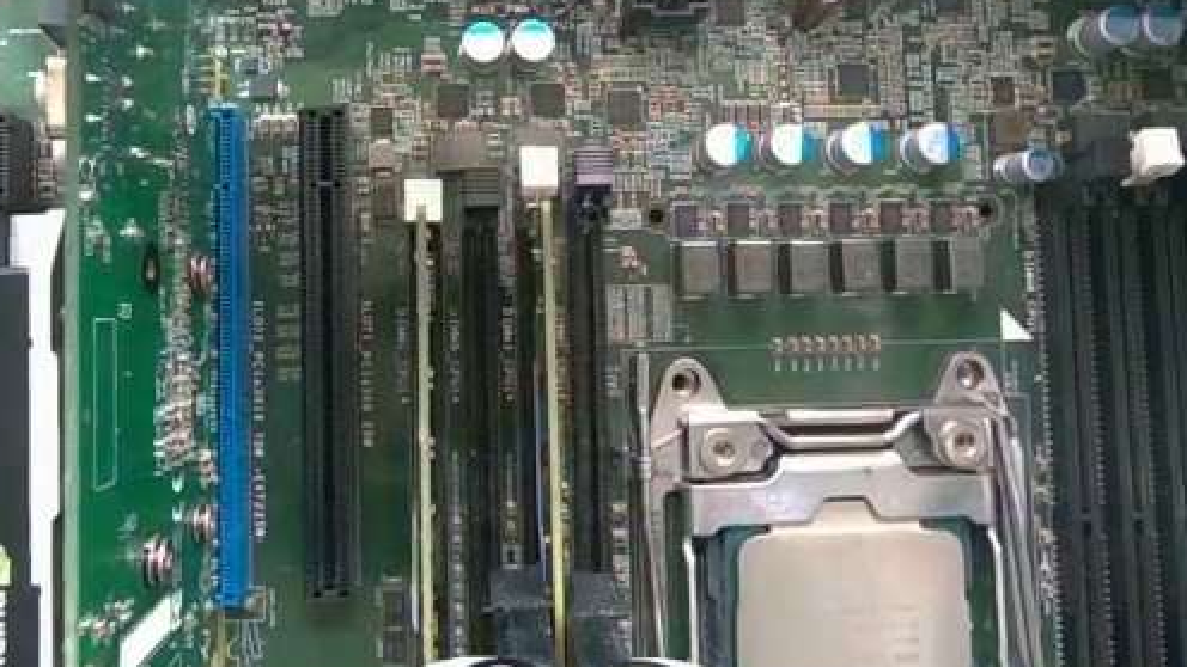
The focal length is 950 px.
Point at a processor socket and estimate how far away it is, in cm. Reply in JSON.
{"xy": [855, 608], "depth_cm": 17.5}
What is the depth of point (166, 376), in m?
0.139
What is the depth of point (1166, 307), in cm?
18.6
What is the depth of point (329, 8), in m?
0.186
